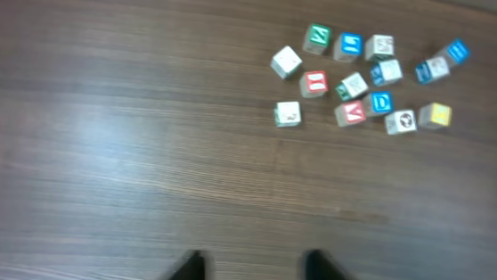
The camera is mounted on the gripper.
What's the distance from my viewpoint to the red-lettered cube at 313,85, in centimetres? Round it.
42
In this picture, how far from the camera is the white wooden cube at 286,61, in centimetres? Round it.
42
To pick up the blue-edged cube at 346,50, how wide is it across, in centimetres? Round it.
4
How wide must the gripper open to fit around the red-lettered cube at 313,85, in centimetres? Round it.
4
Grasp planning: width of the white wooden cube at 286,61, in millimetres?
39
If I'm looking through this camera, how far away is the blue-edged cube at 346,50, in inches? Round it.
17
